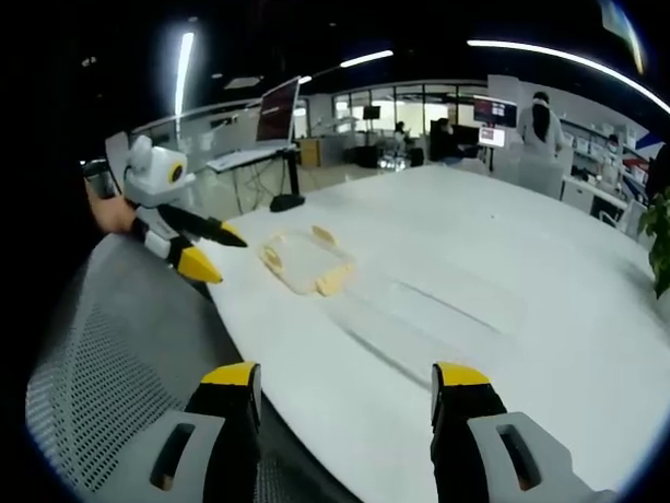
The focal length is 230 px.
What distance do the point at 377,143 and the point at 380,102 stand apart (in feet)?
4.256

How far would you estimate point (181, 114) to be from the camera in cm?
381.0

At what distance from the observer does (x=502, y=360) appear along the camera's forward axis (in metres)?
0.178

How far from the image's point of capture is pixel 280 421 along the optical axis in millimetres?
161

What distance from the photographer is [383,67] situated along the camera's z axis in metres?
4.128

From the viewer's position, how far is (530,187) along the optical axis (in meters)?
0.976

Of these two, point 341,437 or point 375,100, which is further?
point 375,100

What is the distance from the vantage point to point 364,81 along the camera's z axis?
177.21 inches

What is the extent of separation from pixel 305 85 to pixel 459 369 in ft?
21.207

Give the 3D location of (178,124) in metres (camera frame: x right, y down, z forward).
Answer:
(-3.693, -2.996, 3.886)

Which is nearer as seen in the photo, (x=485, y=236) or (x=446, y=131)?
(x=485, y=236)

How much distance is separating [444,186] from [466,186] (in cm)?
10.3

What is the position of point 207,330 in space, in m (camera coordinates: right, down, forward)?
(-0.162, 0.099, 0.247)

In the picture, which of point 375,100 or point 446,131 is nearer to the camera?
point 446,131

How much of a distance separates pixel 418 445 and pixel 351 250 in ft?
1.018

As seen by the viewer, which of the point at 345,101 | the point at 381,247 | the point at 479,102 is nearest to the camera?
the point at 381,247

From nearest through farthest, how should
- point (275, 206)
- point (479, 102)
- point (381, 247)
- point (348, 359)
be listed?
1. point (348, 359)
2. point (381, 247)
3. point (275, 206)
4. point (479, 102)

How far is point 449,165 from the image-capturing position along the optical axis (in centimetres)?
204.4

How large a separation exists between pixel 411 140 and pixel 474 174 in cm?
383.3

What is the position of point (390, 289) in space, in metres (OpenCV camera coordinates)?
(0.074, 0.050, 0.300)

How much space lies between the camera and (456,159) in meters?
2.126

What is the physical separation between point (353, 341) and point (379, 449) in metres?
0.121

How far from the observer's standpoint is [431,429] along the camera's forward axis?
0.451ft
